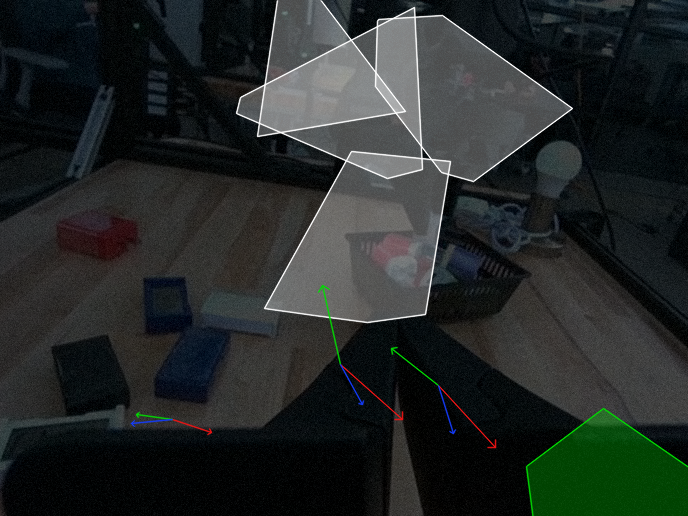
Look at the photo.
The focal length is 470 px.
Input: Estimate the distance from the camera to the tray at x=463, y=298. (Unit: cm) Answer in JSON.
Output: {"estimate_cm": 41.5}
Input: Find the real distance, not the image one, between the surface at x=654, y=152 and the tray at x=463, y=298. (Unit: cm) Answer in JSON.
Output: {"estimate_cm": 470.0}
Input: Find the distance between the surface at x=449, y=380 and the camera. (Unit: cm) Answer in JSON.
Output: {"estimate_cm": 7.0}
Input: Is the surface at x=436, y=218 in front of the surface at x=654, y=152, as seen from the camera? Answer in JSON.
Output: {"estimate": true}
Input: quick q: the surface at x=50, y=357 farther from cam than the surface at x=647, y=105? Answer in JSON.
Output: {"estimate": false}
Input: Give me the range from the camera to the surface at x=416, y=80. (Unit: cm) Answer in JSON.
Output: {"estimate_cm": 43.3}
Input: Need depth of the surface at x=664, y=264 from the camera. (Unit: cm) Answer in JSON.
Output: {"estimate_cm": 316.6}
